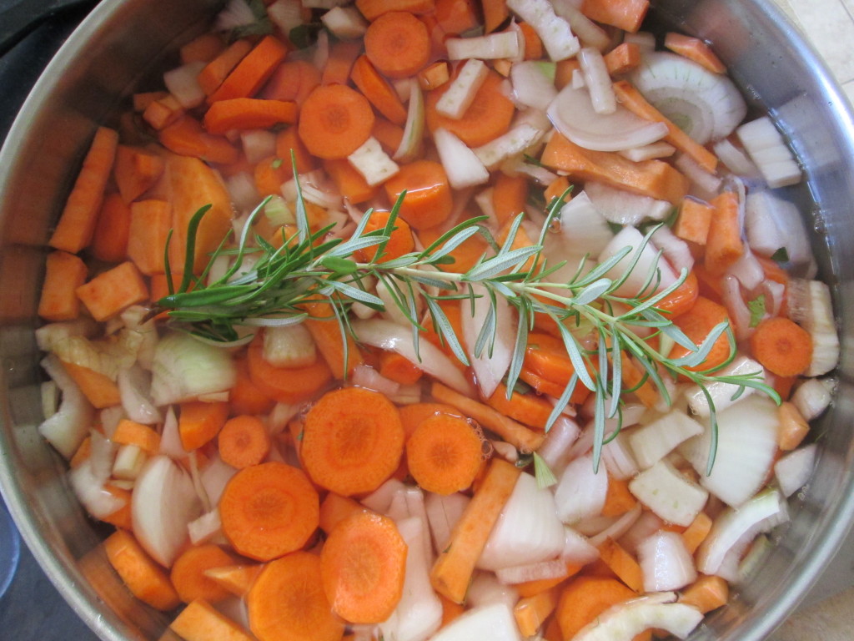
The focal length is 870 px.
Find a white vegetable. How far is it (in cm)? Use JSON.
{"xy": [690, 95], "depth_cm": 25.8}
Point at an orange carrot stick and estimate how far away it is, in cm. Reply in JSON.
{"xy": [473, 532], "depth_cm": 24.0}
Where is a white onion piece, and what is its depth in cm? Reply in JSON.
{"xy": [407, 350], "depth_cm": 24.2}
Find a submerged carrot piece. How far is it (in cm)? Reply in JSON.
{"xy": [615, 171], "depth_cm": 25.3}
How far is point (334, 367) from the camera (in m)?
0.247
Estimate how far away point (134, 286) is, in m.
0.242
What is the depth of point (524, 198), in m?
0.258
